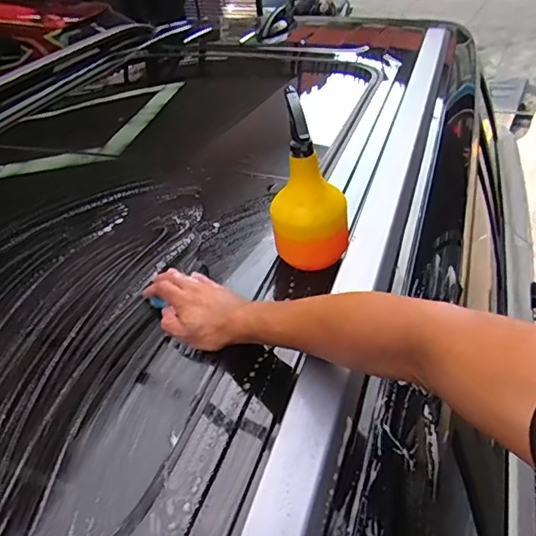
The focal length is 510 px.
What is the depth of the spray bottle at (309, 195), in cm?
68.7
